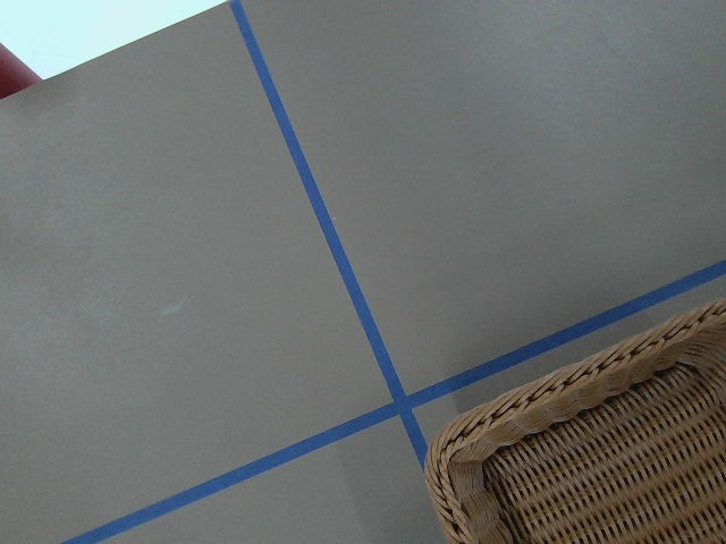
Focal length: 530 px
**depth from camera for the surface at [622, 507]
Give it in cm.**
35

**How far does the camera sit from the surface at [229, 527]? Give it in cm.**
39

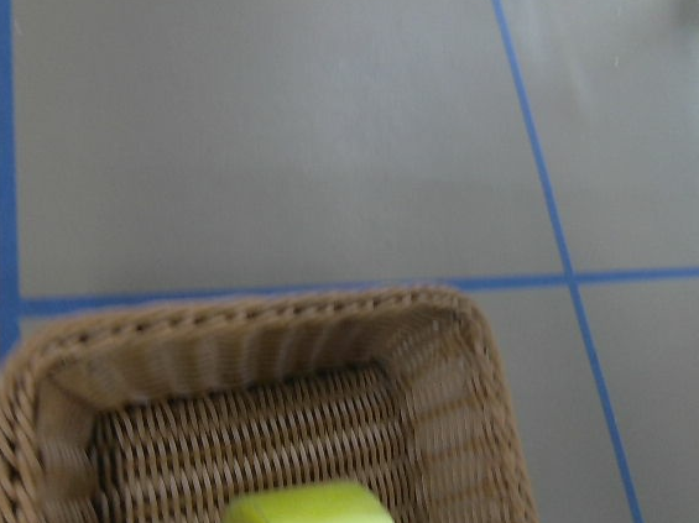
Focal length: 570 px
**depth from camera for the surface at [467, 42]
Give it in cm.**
59

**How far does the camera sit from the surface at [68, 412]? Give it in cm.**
28

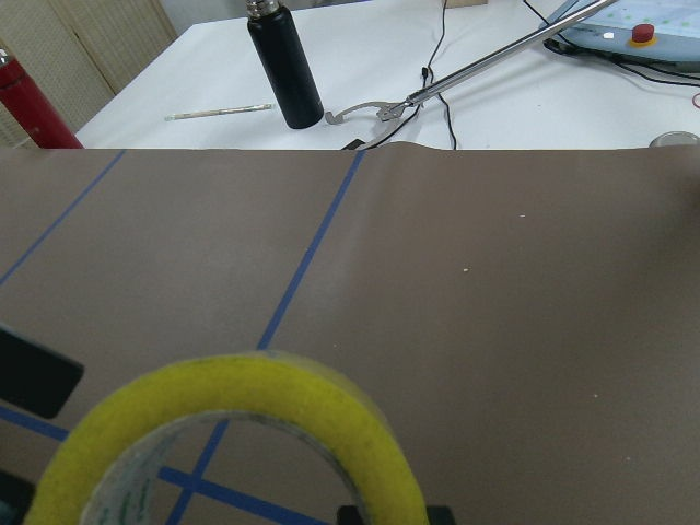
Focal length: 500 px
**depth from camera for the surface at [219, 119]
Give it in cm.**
100

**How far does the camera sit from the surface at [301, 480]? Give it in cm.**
36

